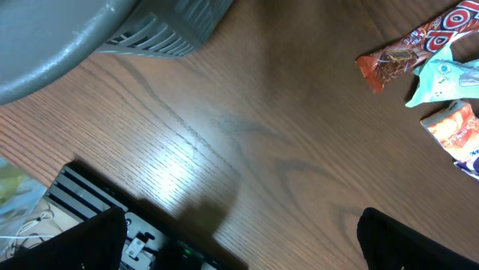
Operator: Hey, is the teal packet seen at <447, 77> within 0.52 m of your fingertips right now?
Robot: Yes.
